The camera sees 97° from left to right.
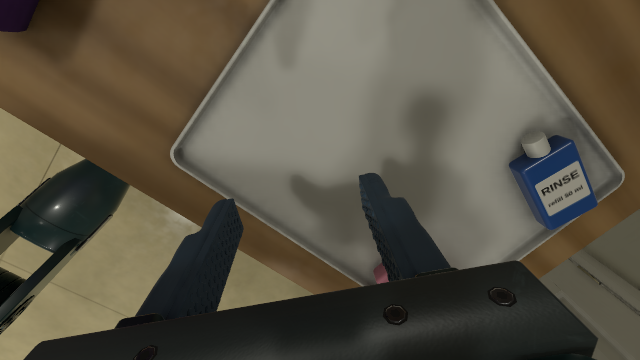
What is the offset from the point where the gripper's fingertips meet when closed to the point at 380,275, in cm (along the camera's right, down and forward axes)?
(6.8, 7.8, 11.7)

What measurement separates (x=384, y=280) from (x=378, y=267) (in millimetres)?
15

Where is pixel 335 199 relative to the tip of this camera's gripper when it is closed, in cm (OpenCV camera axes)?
(2.5, 0.5, 10.0)

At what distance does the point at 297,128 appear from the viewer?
0.22m

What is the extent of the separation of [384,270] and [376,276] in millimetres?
10

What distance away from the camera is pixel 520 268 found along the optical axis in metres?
0.06

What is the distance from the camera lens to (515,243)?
0.28 m

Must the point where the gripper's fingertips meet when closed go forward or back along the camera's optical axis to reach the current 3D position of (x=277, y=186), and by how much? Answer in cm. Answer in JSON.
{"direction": "forward", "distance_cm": 9.3}

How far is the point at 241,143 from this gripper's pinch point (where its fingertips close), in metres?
0.10

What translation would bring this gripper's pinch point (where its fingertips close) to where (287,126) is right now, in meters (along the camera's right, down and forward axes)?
(-0.014, -0.054, 0.072)

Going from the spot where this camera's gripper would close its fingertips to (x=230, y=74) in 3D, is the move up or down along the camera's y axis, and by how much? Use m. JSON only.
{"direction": "up", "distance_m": 0.088}

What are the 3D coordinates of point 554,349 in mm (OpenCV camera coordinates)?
(38, 27, 46)

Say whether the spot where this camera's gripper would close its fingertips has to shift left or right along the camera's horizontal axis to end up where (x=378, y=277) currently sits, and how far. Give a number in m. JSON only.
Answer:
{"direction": "right", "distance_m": 0.066}

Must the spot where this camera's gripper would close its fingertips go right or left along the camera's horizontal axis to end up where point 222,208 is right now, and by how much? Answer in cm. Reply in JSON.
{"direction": "left", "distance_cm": 3.7}

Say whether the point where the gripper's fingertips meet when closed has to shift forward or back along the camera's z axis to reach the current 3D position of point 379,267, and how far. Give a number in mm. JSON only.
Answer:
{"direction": "forward", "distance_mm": 125}

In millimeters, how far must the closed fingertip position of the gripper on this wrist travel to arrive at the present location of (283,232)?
108

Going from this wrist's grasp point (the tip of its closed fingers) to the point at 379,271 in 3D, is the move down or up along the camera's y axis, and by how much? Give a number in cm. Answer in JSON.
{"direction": "down", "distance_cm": 7.5}

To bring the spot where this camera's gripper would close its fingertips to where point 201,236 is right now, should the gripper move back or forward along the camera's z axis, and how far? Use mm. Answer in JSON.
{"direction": "back", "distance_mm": 34}

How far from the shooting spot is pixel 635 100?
0.23 m

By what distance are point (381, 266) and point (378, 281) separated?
0.01 m
